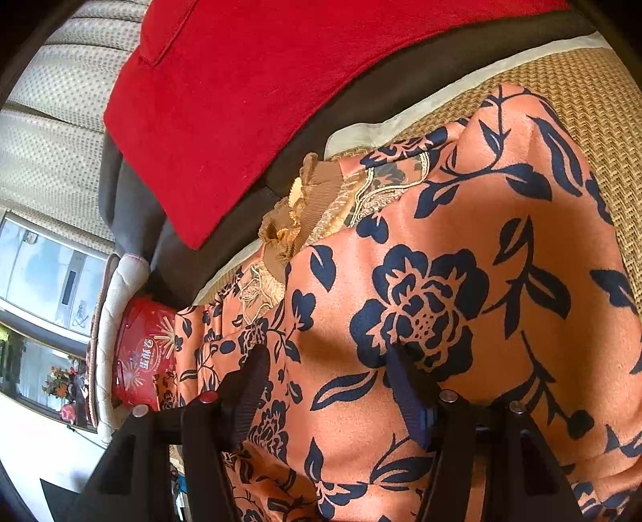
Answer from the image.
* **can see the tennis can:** No
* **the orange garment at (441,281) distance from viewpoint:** 0.124 m
